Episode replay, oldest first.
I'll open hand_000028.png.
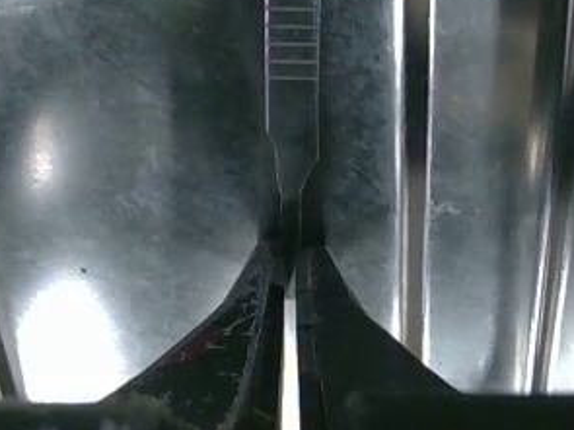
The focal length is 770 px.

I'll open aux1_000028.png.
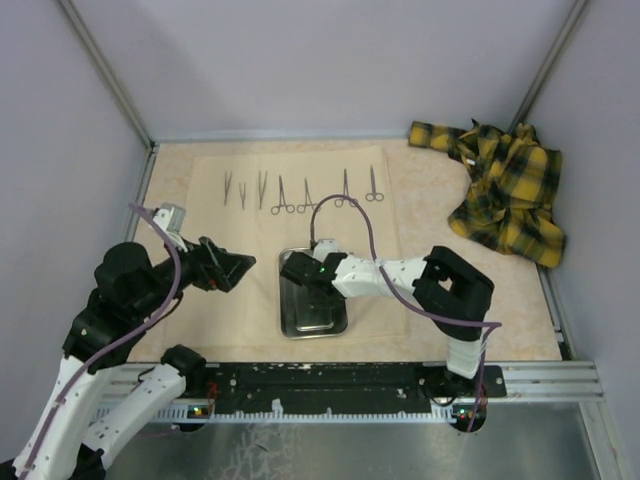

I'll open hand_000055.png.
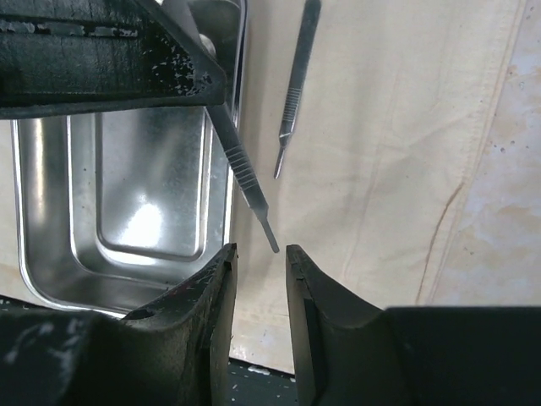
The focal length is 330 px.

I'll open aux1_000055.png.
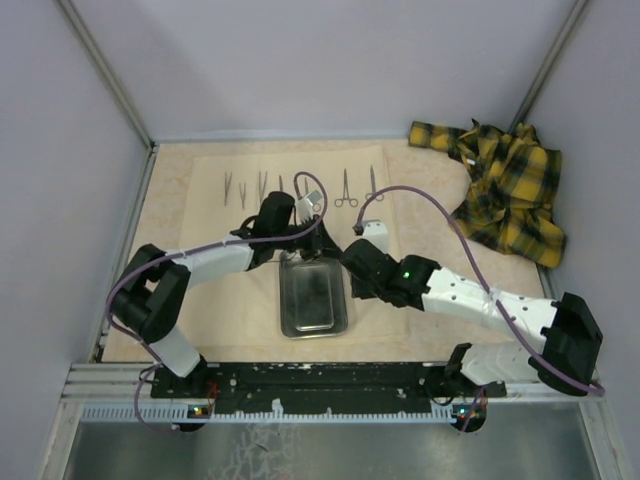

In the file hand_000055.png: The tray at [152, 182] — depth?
The depth is 10.3 inches.

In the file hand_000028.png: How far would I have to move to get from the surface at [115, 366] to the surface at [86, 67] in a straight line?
Estimated: 2.7 inches.

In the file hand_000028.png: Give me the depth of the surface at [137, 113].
5.5 inches from the camera.

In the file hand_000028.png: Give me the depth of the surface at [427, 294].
Its depth is about 6.1 inches.

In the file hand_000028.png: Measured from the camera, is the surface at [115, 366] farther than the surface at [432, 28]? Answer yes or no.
yes

